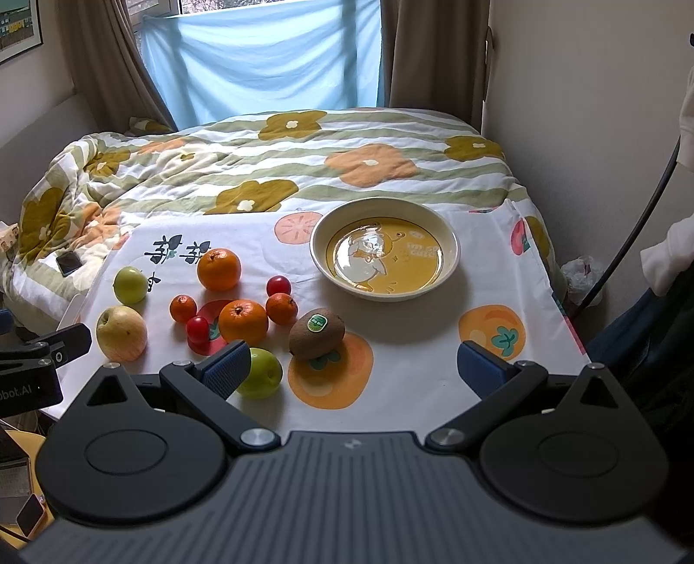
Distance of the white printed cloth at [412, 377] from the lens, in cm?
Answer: 32.8
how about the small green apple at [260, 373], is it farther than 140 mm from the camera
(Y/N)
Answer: Y
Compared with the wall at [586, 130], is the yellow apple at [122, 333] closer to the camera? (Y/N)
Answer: Y
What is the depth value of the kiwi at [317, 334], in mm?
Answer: 330
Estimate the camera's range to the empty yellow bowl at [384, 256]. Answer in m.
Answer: 0.449
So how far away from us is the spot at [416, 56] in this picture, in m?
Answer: 1.269
